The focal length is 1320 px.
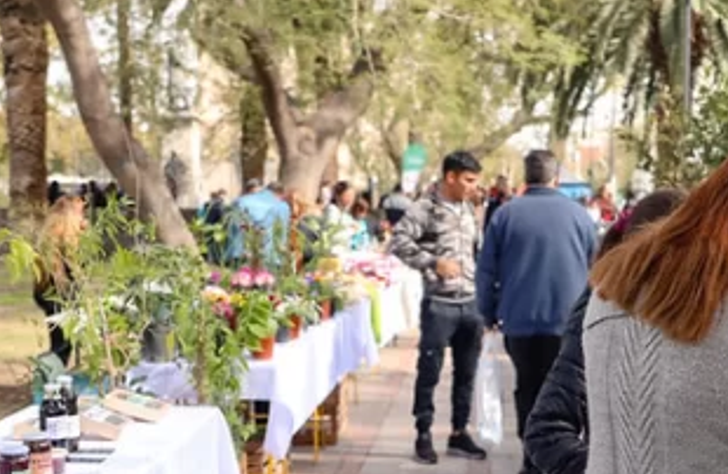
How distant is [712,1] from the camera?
19.9m

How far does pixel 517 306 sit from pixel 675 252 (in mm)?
4800

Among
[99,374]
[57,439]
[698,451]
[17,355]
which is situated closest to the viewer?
[698,451]

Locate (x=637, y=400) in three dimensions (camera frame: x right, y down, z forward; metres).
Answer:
(0.48, 0.28, 2.26)

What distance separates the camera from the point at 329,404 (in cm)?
901

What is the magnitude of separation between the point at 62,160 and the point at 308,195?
40.6 m

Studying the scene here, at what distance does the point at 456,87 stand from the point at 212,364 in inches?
420

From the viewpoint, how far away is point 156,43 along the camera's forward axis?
46.8 ft

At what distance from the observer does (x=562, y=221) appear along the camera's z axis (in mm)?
7087

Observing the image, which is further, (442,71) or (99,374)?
(442,71)

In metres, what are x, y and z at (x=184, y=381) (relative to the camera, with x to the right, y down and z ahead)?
(-0.76, 0.62, 5.71)

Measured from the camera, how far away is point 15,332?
15673mm

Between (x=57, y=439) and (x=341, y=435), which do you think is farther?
(x=341, y=435)

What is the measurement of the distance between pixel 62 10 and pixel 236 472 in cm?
581

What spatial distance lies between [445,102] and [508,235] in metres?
8.66

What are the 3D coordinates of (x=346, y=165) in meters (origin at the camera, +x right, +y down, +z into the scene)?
(-0.80, -3.46, 65.57)

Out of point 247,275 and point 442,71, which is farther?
point 442,71

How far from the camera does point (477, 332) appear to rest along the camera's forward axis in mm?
8091

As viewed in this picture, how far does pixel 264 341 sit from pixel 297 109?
1201cm

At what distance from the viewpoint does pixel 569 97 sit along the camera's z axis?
2246 centimetres

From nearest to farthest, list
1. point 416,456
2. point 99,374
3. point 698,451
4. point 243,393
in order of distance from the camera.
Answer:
point 698,451 → point 99,374 → point 243,393 → point 416,456

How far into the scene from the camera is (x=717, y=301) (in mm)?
2164

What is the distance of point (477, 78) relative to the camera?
59.6ft
